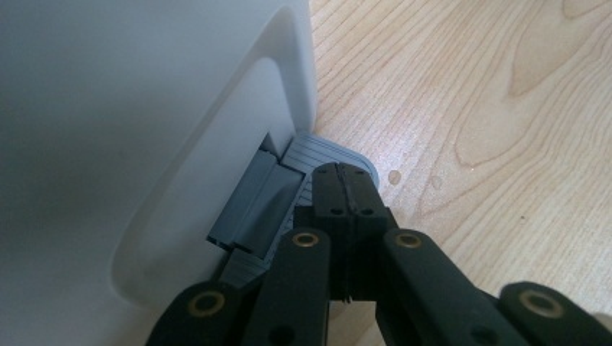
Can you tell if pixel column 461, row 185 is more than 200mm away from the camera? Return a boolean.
False
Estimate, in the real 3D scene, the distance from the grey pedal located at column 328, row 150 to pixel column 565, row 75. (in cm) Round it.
About 11cm apart.
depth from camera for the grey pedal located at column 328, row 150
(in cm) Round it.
Maybe 13cm.
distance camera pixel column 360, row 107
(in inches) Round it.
Pixel column 360, row 107 sits about 6in away.
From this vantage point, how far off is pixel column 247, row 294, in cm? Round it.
Pixel column 247, row 294 sits about 6cm away.
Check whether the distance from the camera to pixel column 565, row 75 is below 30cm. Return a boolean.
True
